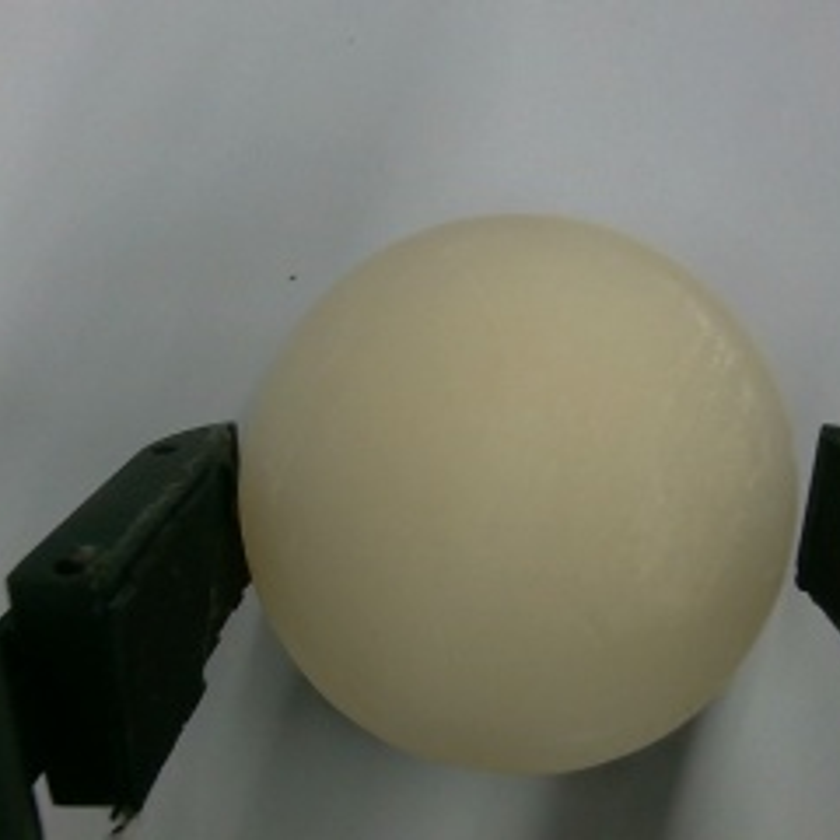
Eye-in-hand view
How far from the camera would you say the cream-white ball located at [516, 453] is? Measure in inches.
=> Approximately 3.0 in
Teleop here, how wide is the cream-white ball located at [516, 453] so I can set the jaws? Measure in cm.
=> Approximately 5.8 cm
